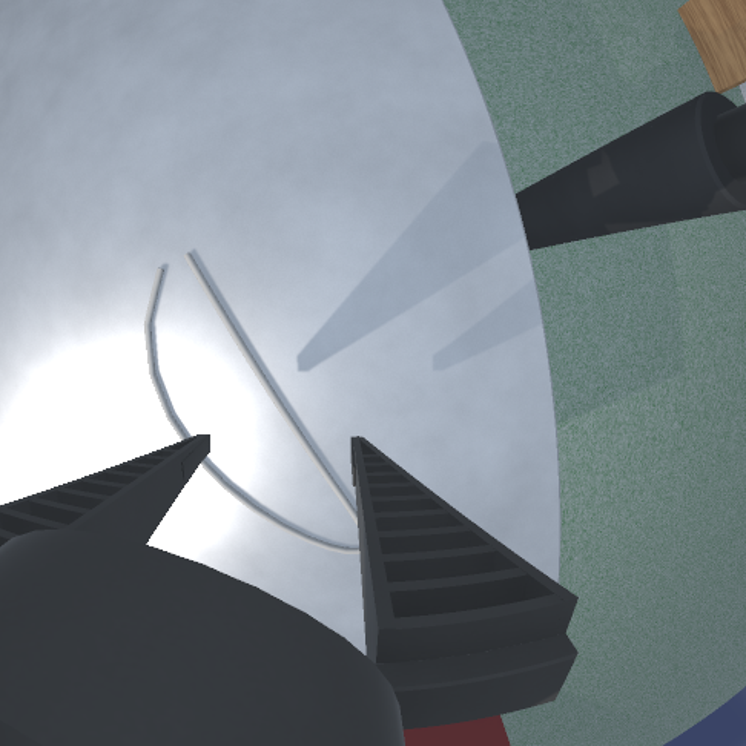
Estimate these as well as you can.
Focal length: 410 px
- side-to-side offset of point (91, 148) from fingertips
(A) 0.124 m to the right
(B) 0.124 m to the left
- (B) 0.124 m to the left
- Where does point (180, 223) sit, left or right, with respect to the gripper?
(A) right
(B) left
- (B) left
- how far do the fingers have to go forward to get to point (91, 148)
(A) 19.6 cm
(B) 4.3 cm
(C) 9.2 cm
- (B) 4.3 cm
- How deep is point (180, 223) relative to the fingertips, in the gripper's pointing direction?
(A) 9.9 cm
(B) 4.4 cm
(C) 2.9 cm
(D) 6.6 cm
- (B) 4.4 cm
